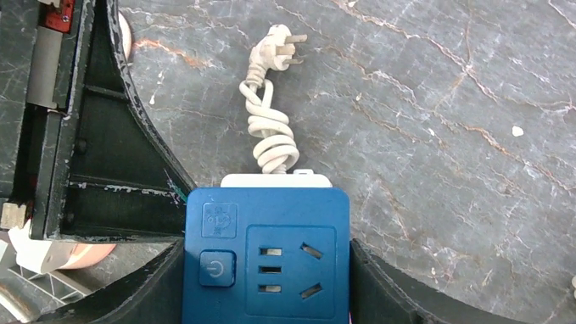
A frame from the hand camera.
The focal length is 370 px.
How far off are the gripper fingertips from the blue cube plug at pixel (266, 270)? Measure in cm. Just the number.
2.2

